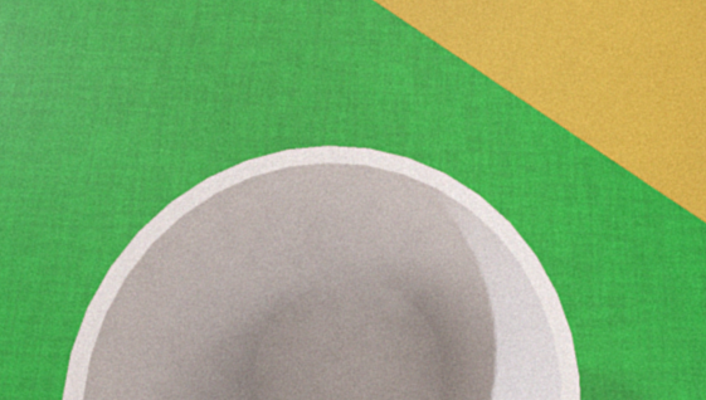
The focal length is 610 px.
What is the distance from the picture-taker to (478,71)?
19.2 cm

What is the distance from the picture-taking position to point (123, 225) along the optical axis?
184mm

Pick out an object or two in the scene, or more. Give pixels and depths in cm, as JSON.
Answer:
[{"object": "cup", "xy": [322, 344], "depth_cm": 16.9}]

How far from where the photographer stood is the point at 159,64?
196 mm

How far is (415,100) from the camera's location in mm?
190

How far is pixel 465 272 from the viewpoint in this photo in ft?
0.410

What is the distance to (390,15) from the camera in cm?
19.7

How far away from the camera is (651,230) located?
177 mm

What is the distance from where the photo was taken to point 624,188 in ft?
0.592
